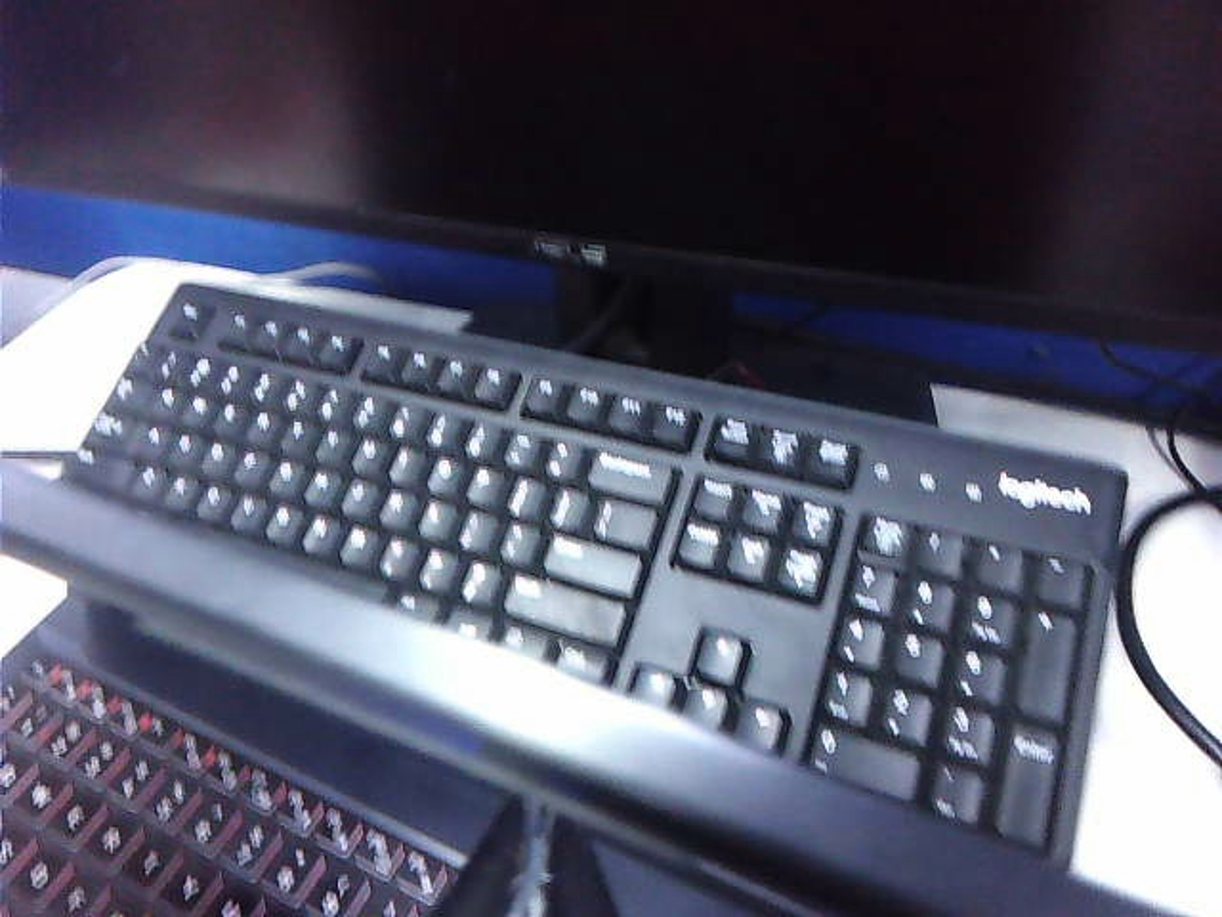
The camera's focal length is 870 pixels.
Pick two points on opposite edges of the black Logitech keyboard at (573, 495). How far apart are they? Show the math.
Actual size ≈ 43.3 cm
Opposite edges: (138, 351), (1097, 669)
Size in the image = √((1097 − 138)² + (669 − 351)²) = 1010 px
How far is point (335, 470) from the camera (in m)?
0.367
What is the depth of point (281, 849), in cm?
28.3
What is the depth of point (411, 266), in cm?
50.5
